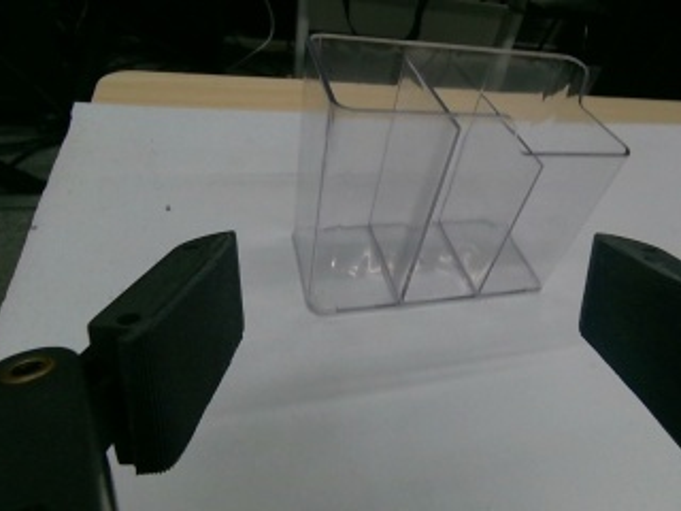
Please give distance of the point at <607, 213> from the point at <290, 375>. Use metres. A rough figure will do.

0.24

Please give distance of the point at <137, 352> from the point at <460, 484>. Use metres. A rough figure will do.

0.14

Tell me how far into the scene the point at <171, 286> sits, measured from the camera. Use metres. A rough figure will do.

0.08

How far is the point at <460, 484> from where the picture was taken, in metres? A rough figure will do.

0.16

Which sits further from the lens, the point at <607, 213> or the point at <633, 84>?

point at <633, 84>

Which is farther away in this picture, the point at <137, 352> or the point at <290, 375>?

point at <290, 375>

